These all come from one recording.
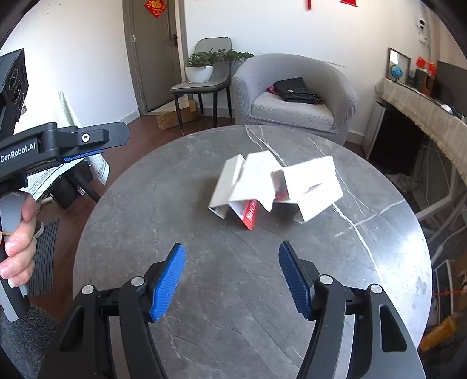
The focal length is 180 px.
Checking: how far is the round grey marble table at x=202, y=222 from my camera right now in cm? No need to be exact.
19 centimeters
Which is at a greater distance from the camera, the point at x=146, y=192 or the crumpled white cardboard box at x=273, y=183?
the point at x=146, y=192
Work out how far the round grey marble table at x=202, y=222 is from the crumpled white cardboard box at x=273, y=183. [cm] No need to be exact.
9 centimeters
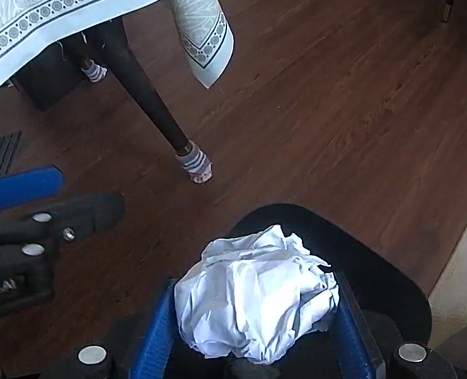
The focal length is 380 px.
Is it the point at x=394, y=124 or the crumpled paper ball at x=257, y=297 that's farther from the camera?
the point at x=394, y=124
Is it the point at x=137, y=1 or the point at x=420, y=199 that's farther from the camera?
the point at x=420, y=199
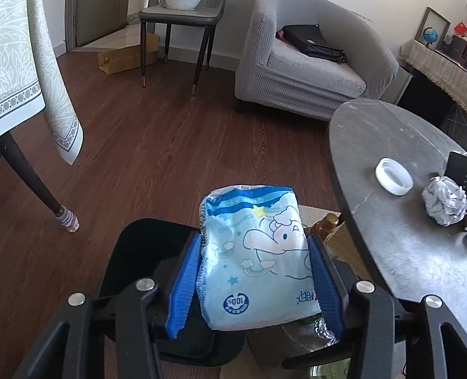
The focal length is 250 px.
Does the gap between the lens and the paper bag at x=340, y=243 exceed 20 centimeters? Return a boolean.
true
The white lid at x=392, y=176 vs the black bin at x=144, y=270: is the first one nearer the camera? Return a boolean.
true
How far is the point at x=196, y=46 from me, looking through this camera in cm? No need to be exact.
147 centimeters
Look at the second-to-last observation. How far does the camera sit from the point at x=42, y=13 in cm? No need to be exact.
32 centimeters
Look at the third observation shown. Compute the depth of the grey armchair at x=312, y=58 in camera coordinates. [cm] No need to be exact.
98 centimeters
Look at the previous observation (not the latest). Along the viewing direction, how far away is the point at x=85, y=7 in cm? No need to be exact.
34 centimeters
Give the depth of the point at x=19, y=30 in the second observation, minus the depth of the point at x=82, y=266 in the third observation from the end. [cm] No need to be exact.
17 centimeters
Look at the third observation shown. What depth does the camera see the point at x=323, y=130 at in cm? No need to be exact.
126 centimeters
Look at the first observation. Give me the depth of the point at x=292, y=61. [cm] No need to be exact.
109 centimeters
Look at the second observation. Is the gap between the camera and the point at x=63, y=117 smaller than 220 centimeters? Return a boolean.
true
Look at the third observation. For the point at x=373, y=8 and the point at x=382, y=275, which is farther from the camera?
the point at x=373, y=8
